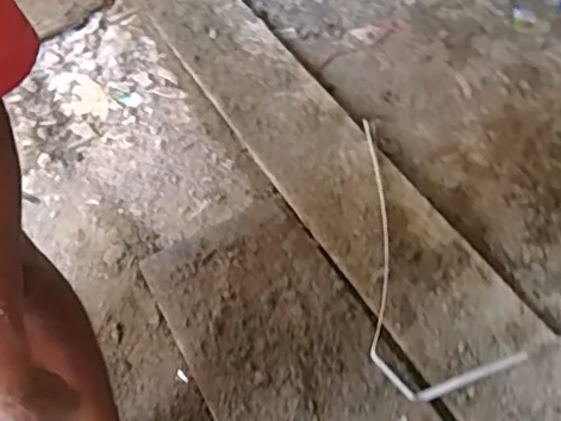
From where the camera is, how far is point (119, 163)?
1.242 m

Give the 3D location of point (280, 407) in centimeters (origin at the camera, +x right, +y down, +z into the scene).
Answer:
(-0.2, 26.9, 93.2)

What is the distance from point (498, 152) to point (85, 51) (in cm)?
86.0

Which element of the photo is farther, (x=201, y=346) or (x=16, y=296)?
(x=201, y=346)

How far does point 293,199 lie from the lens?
3.699 feet

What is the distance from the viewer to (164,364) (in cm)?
99.6

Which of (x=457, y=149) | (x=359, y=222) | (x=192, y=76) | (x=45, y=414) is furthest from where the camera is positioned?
(x=192, y=76)

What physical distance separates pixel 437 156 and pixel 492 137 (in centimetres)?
12.8

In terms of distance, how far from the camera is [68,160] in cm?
124.6

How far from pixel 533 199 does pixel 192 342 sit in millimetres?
611

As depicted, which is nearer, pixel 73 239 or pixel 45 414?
pixel 45 414

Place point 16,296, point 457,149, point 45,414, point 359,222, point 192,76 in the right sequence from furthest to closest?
point 192,76, point 457,149, point 359,222, point 45,414, point 16,296

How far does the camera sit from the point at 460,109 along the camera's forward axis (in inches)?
50.69

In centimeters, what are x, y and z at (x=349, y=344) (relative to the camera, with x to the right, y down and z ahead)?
(9.6, 19.0, 97.4)

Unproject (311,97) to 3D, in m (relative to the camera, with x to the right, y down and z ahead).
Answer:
(0.055, -0.211, 1.244)

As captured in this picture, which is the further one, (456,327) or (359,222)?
(359,222)

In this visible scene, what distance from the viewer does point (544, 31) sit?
54.90 inches

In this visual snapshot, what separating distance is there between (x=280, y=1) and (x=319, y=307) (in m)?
0.759

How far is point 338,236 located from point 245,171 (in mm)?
234

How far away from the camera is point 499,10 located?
1.437 m

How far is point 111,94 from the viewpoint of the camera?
4.387ft

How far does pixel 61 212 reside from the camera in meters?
1.182

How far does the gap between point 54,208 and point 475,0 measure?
3.207 ft
